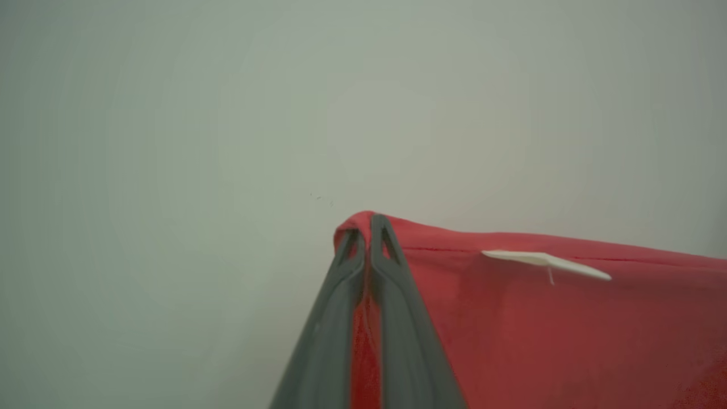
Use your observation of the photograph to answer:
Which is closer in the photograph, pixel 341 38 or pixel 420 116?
pixel 341 38

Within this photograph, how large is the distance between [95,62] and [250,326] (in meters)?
0.27

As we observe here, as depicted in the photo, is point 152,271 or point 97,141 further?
point 152,271

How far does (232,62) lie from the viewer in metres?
0.26

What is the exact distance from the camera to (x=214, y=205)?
10.36 inches

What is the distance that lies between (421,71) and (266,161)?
20.2 cm

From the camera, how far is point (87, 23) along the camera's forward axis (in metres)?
0.21

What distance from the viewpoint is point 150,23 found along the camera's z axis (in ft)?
0.75

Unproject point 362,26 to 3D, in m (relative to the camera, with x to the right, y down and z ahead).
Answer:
(-0.001, -0.206, 0.290)

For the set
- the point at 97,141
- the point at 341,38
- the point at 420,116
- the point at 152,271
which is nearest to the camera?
the point at 97,141

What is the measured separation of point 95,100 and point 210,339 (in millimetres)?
225

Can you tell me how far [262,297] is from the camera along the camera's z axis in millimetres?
293

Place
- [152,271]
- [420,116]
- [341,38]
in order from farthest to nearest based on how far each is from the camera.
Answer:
[420,116]
[341,38]
[152,271]

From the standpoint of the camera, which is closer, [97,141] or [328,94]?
[97,141]

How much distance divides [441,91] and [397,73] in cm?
5.8

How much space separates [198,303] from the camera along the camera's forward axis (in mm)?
258

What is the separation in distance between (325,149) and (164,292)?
0.686ft

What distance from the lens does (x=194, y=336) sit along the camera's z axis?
26.1cm

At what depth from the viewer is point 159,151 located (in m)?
0.18

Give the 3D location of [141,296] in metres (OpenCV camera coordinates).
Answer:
(-0.204, 0.074, 0.240)

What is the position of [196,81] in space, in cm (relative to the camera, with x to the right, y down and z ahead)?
(-14.3, -11.6, 22.8)

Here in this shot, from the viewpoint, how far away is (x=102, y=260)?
7.35 inches

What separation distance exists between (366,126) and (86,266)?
27.0 cm
